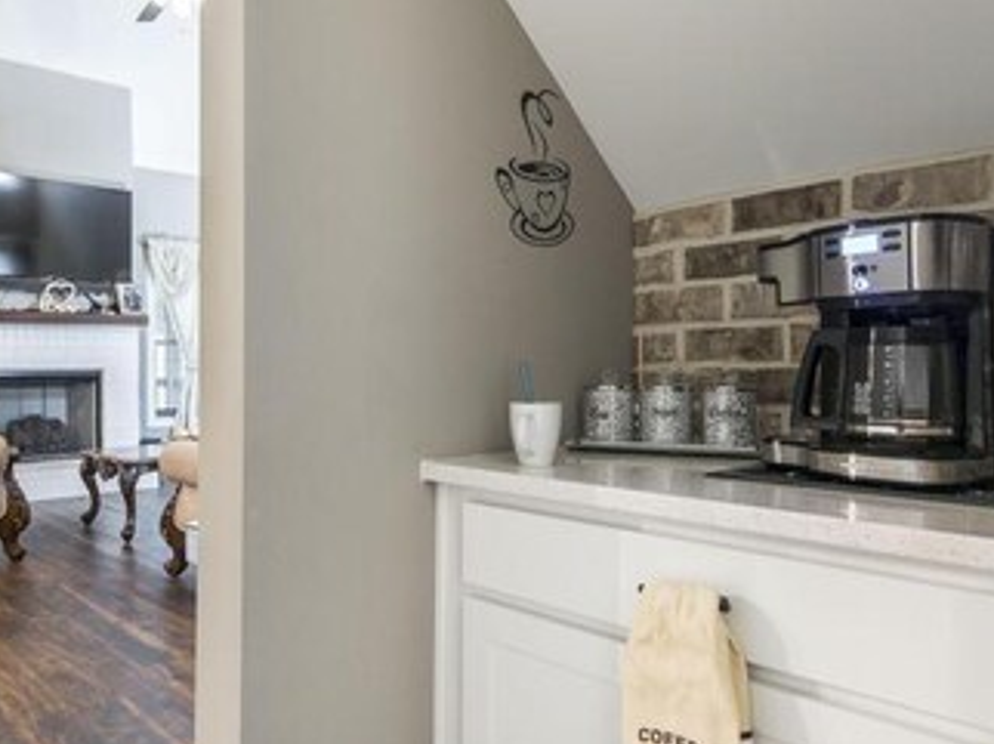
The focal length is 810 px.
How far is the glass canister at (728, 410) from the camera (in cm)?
150.7
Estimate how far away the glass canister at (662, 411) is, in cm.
155.7
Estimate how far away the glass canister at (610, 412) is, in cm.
158.7
